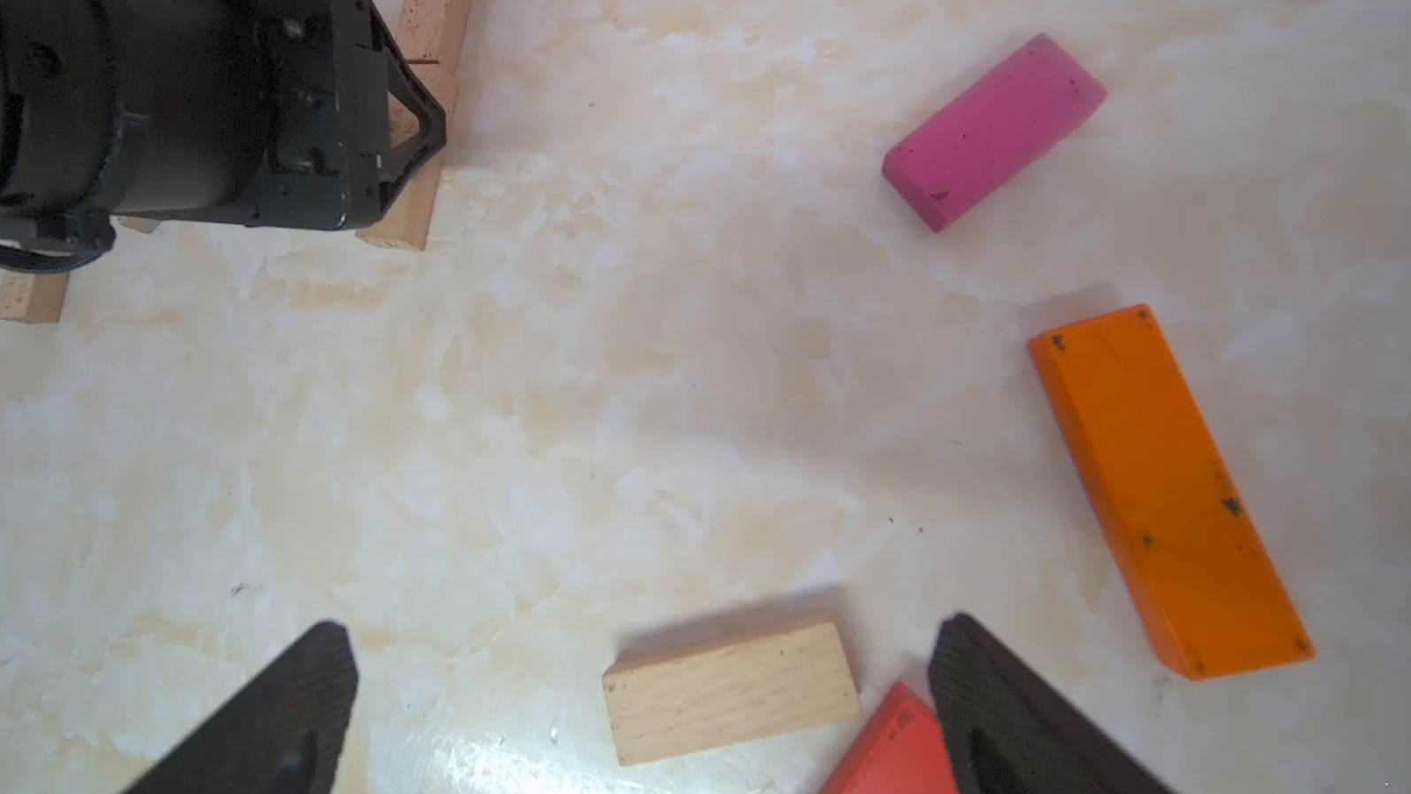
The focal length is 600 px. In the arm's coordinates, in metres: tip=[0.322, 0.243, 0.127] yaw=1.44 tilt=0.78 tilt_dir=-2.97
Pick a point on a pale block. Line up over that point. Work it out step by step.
Pale block: pixel (732, 689)
Going straight down, the gripper lands at: (728, 573)
Error right in the image ≈ 0.002 m
Error up in the image ≈ -0.029 m
Image right, in the arm's axes = (cos(yaw), sin(yaw)) = (cos(1.44), sin(1.44)) = (0.130, 0.991)
Image up, in the arm's axes = (-sin(yaw), cos(yaw)) = (-0.991, 0.130)
Move = error right * image right + error up * image up = 0.002 * (0.130, 0.991) + (-0.029) * (-0.991, 0.130) = (0.029, -0.002) m
Target = tip + move = (0.322, 0.243) + (0.029, -0.002) = (0.351, 0.241) m
Distance to move = sqrt(0.029^2 + (-0.002)^2) = 0.029 m
Already lined up (within 0.02 m)? 0.029 >= 0.02, so no
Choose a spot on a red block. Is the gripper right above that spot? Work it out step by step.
Red block: pixel (884, 776)
Going straight down, the gripper lands at: (728, 573)
Error right in the image ≈ 0.043 m
Error up in the image ≈ -0.046 m
Image right, in the arm's axes = (cos(yaw), sin(yaw)) = (cos(1.44), sin(1.44)) = (0.130, 0.991)
Image up, in the arm's axes = (-sin(yaw), cos(yaw)) = (-0.991, 0.130)
Move = error right * image right + error up * image up = 0.043 * (0.130, 0.991) + (-0.046) * (-0.991, 0.130) = (0.051, 0.037) m
Target = tip + move = (0.322, 0.243) + (0.051, 0.037) = (0.373, 0.280) m
Distance to move = sqrt(0.051^2 + 0.037^2) = 0.063 m
Lined up (within 0.02 m)? 0.063 >= 0.02, so no
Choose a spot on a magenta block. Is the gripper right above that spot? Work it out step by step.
Magenta block: pixel (994, 131)
Going straight down, the gripper lands at: (728, 573)
Error right in the image ≈ 0.092 m
Error up in the image ≈ 0.129 m
Image right, in the arm's axes = (cos(yaw), sin(yaw)) = (cos(1.44), sin(1.44)) = (0.130, 0.991)
Image up, in the arm's axes = (-sin(yaw), cos(yaw)) = (-0.991, 0.130)
Move = error right * image right + error up * image up = 0.092 * (0.130, 0.991) + 0.129 * (-0.991, 0.130) = (-0.116, 0.108) m
Target = tip + move = (0.322, 0.243) + (-0.116, 0.108) = (0.206, 0.351) m
Distance to move = sqrt((-0.116)^2 + 0.108^2) = 0.158 m
Lined up (within 0.02 m)? 0.158 >= 0.02, so no
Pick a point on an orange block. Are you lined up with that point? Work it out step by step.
Orange block: pixel (1166, 489)
Going straight down, the gripper lands at: (728, 573)
Error right in the image ≈ 0.121 m
Error up in the image ≈ 0.026 m
Image right, in the arm's axes = (cos(yaw), sin(yaw)) = (cos(1.44), sin(1.44)) = (0.130, 0.991)
Image up, in the arm's axes = (-sin(yaw), cos(yaw)) = (-0.991, 0.130)
Move = error right * image right + error up * image up = 0.121 * (0.130, 0.991) + 0.026 * (-0.991, 0.130) = (-0.010, 0.123) m
Target = tip + move = (0.322, 0.243) + (-0.010, 0.123) = (0.312, 0.366) m
Distance to move = sqrt((-0.010)^2 + 0.123^2) = 0.123 m
Lined up (within 0.02 m)? 0.123 >= 0.02, so no
